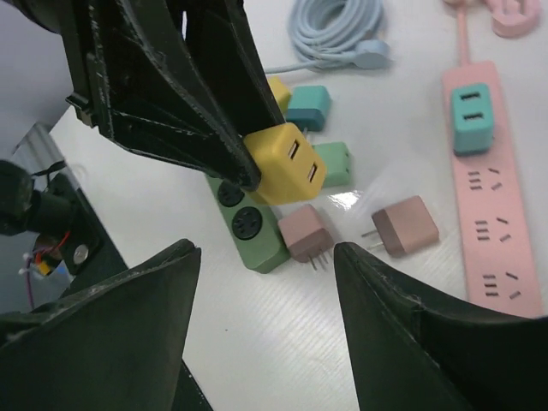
Q: Which of the pink plastic power strip seen at x=499, y=263 or the teal cube plug seen at x=309, y=106 would come nearer the other if slid leftward in the camera's view?
A: the pink plastic power strip
Q: Imagine a barrier running down the right edge of the frame. Which would be nearer to it sideways, the pink plastic power strip seen at x=499, y=263 or the teal cube plug seen at x=309, y=106?
A: the pink plastic power strip
Q: Flicking between left and right images of a stereo camera here, which would appear to jump less: the pink plastic power strip seen at x=499, y=263 or the teal cube plug seen at x=309, y=106?
A: the teal cube plug
Q: Looking from the bottom of the picture upward, is the teal cube plug seen at x=309, y=106 seen later than the pink plastic power strip seen at x=499, y=263?
A: yes
